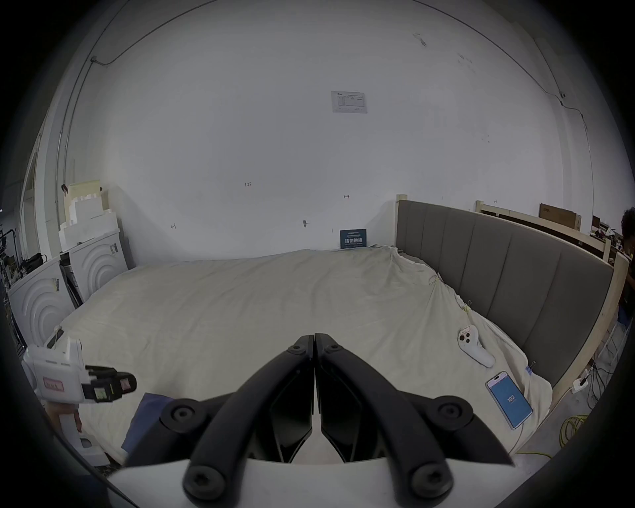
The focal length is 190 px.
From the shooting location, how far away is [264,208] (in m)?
1.135

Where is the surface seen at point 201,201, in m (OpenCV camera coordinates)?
(-0.789, -0.357, 1.089)

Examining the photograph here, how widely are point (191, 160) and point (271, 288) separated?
1.057 meters

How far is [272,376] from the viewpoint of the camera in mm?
63

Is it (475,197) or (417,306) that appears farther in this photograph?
(475,197)

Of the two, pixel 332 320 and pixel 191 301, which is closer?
pixel 332 320

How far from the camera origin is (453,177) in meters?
1.111

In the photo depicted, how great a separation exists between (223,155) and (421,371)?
1406mm

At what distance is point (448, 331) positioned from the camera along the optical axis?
41.0 centimetres

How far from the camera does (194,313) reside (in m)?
0.571

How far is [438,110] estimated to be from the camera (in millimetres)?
937

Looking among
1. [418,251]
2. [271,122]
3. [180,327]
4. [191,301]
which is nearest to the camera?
[180,327]

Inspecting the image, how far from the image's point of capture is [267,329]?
516 millimetres

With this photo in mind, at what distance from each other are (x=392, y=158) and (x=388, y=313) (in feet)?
3.304

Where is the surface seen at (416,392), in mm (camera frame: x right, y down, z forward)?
(205, 285, 285)

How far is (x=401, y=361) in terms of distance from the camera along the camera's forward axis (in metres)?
0.365

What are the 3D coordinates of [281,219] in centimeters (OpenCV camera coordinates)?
(-22.8, -22.3, 116.5)

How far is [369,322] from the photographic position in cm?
50.9

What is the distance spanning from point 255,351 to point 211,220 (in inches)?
40.08

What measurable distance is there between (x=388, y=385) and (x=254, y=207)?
1.206 meters

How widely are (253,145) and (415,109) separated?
3.743ft

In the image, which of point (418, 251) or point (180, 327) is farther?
point (418, 251)

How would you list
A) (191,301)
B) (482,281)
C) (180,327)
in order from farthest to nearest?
(191,301)
(180,327)
(482,281)
